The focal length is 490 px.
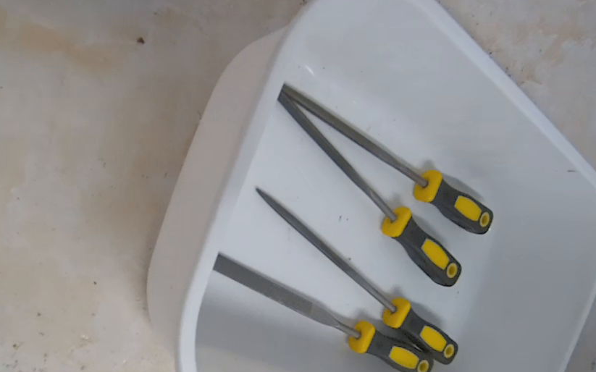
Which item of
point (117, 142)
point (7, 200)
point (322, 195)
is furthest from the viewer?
point (322, 195)

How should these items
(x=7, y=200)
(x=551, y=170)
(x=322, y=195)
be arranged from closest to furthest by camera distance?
1. (x=7, y=200)
2. (x=322, y=195)
3. (x=551, y=170)

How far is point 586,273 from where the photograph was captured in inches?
12.07

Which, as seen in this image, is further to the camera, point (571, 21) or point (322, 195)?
point (571, 21)

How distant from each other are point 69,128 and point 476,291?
266 millimetres

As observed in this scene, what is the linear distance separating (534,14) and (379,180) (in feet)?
0.488

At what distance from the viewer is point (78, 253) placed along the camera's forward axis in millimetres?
180

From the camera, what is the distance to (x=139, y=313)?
200 mm

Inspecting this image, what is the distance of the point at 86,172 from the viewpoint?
179mm

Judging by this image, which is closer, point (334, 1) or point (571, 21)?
point (334, 1)

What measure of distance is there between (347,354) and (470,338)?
3.59 inches

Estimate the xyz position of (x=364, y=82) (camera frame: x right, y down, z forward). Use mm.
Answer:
(28, -44, 250)

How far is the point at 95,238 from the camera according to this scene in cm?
18.4

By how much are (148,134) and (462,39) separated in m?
0.122

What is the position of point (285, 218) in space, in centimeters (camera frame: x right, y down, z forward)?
(-0.8, 1.6, 23.9)

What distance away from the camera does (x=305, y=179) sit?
24.6cm

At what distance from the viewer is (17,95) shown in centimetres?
16.1

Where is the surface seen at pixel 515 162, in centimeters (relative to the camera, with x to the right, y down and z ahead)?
(10.7, -0.9, 28.5)

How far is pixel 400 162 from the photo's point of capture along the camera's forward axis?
0.911 feet

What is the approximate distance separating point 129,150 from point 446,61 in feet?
0.425

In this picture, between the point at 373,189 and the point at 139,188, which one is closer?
the point at 139,188

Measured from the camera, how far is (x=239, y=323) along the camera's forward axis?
0.230 m

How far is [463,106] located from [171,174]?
135 millimetres
